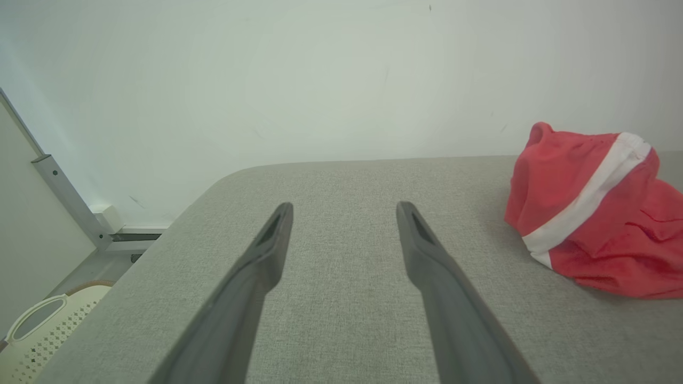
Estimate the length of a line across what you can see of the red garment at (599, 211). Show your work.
True size ≈ 12.8 cm
Opposite edges: (590, 286), (609, 134)
Apparent size = sqrt((609 - 590)^2 + (286 - 134)^2) = 153 px
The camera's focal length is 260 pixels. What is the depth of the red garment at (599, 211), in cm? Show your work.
Depth = focal length * true size / apparent size = 260 * 12.8 / 153 = 21.8 cm
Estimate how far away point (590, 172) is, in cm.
19.9
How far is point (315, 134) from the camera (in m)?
0.64
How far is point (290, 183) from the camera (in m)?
0.44
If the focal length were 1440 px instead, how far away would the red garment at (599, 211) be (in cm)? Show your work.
Depth = focal length * true size / apparent size = 1440 * 12.8 / 153 = 120.5 cm
